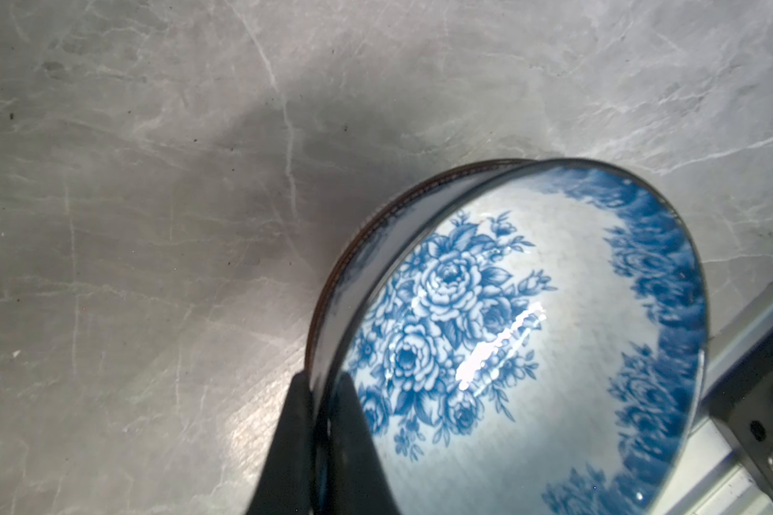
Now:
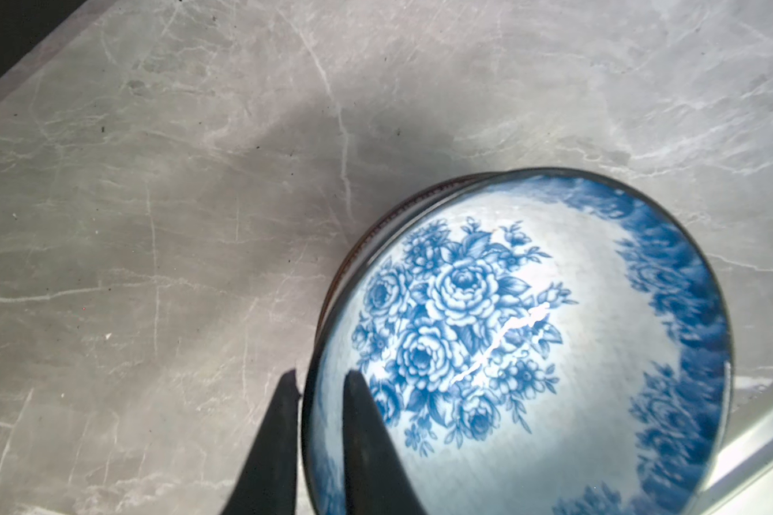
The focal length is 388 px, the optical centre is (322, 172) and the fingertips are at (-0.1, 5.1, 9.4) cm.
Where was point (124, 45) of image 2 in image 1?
[38, 20]
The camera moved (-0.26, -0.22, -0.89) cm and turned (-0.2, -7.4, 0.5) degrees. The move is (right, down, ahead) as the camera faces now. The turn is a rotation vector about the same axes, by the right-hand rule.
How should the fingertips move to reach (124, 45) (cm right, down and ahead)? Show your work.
In image 1: (38, 20)
Lens distortion: small
Corrected for the turn = (38, 20) rotated by (0.2, 7.4, -0.5) degrees = (107, 33)
Parallax in x = 107 − 124 = -17 px
Pixels from centre = 107 − 322 = -215 px
Depth = (focal length × move right − pixels from centre × move ahead) / parallax = (388 × (-0.26) − (-215) × (-0.89)) / (-17) = (-100.88 − 191.35) / (-17) = -292.23 / (-17) = 17.2 cm
Right of the camera ≈ -8.8 cm
Down from the camera ≈ -5.3 cm
Offset = (right, down, depth) − fingertips = (-8.8, -5.3, 17.2) − (-0.1, 5.1, 9.4) = (-8.7, -10.4, 7.8) cm
Is that point where the fingertips would close? no
